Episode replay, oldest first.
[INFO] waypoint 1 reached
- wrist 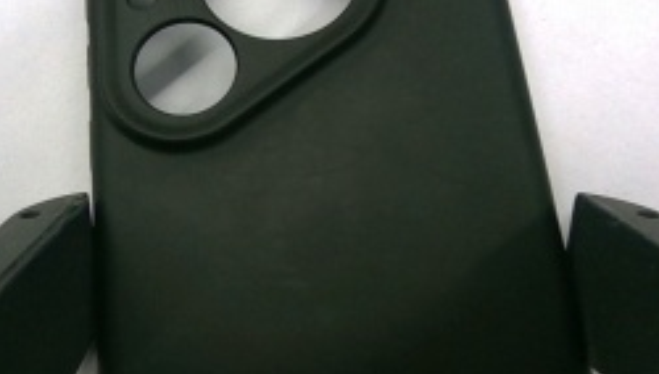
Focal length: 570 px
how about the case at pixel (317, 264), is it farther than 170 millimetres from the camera No.
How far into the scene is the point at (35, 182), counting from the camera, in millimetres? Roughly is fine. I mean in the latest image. 103
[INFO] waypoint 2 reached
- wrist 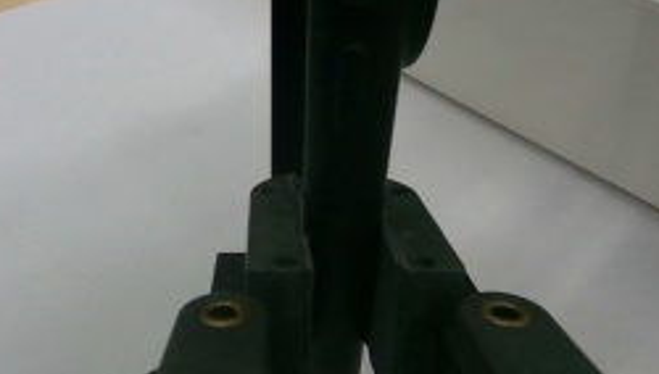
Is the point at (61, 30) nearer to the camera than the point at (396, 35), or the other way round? point at (396, 35)
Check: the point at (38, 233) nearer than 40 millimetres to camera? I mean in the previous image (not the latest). No.
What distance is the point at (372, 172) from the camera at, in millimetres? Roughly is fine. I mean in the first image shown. 88
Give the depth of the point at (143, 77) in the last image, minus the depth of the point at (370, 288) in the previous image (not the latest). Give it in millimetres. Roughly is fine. 237
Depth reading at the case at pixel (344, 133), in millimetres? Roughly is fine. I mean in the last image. 75
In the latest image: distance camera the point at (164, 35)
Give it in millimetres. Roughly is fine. 357
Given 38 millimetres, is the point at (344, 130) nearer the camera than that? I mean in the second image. No.
